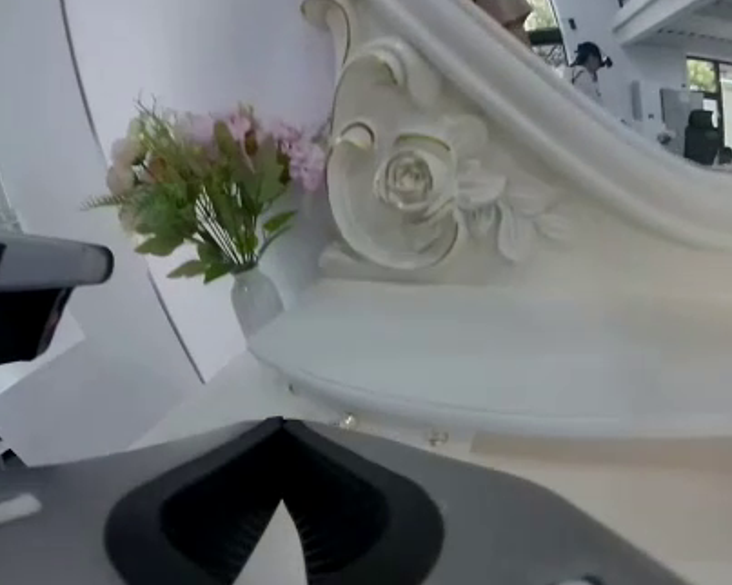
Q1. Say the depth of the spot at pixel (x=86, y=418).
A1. Roughly 45.1 cm

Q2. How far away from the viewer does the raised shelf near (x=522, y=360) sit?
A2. Roughly 16.7 cm

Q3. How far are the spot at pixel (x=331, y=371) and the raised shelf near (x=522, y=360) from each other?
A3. Roughly 12.1 cm

